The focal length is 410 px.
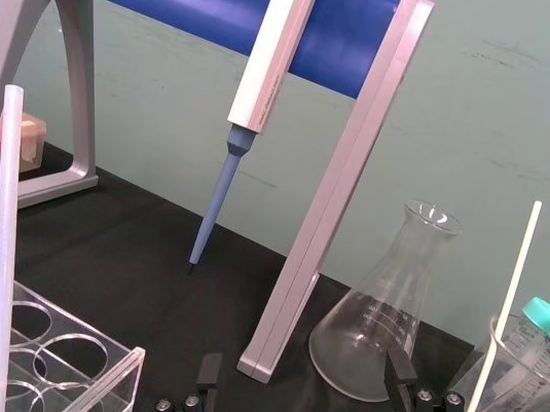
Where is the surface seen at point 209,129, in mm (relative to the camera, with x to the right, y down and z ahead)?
(-121, -140, 754)

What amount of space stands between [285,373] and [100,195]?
0.293 m

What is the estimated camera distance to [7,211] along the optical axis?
164 millimetres

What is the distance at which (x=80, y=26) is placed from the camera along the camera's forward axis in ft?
1.201

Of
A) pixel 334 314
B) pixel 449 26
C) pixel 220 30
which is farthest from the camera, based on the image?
pixel 449 26

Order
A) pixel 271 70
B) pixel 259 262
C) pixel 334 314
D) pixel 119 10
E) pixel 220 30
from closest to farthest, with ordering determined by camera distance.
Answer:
pixel 271 70 < pixel 220 30 < pixel 334 314 < pixel 259 262 < pixel 119 10

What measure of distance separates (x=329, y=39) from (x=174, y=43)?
0.537m

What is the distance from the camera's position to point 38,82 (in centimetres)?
86.1

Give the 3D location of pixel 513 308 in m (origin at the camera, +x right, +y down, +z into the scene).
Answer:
(0.383, 0.165, 0.633)

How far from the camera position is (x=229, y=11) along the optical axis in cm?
28.2

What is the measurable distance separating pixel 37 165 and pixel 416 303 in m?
0.433

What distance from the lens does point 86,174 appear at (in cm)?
45.8

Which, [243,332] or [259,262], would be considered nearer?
[243,332]

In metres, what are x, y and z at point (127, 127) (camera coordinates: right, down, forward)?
(-0.293, -0.155, 0.816)

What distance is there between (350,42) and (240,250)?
0.841 ft

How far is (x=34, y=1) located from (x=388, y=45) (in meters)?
0.267

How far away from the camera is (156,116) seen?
2.575 feet

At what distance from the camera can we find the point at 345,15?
266 millimetres

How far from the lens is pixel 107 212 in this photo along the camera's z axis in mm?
434

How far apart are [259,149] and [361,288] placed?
463 millimetres

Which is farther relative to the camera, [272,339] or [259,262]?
[259,262]

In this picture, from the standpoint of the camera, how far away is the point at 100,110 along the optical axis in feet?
2.716

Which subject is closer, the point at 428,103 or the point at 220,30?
the point at 220,30
